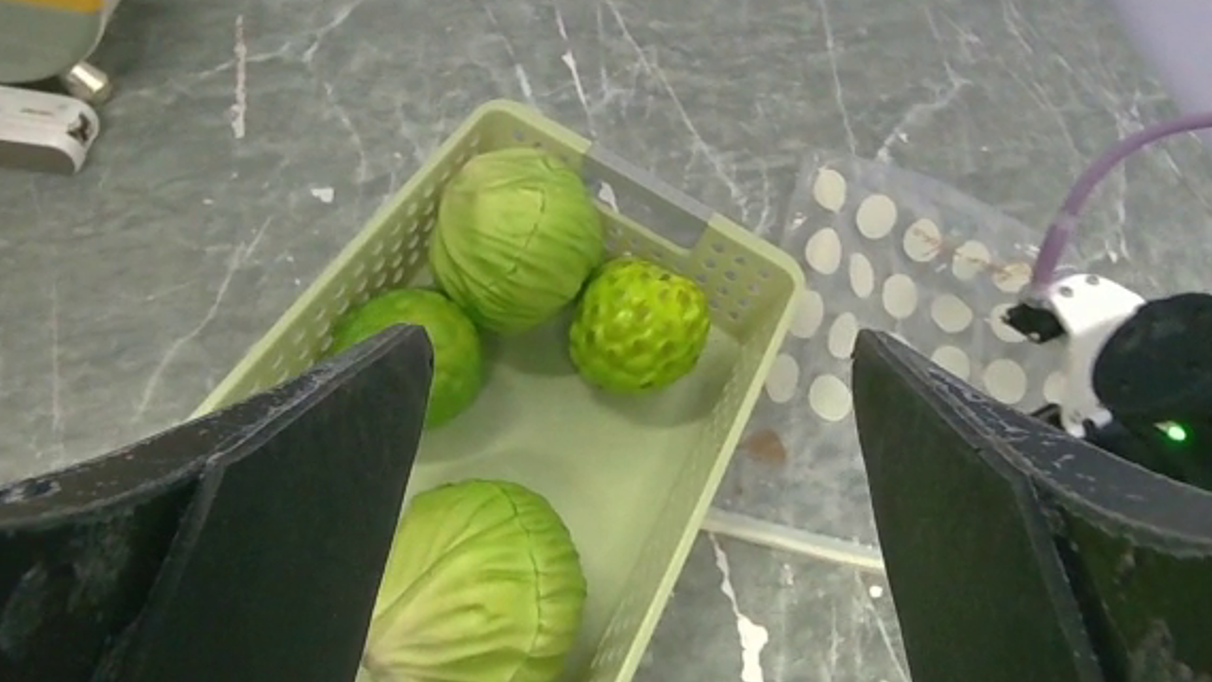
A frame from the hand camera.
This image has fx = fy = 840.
Is the bumpy green ball seen at (638,330)'s width under 0.03 metres? Answer yes or no. Answer: no
For the log: distance between the bumpy green ball seen at (638,330) and the basket seen at (628,468)? Answer: approximately 0.085 metres
Report the depth value at the bumpy green ball seen at (638,330). Answer: approximately 0.433 metres
Could you estimate how far the basket is from the camera? Answer: approximately 0.462 metres
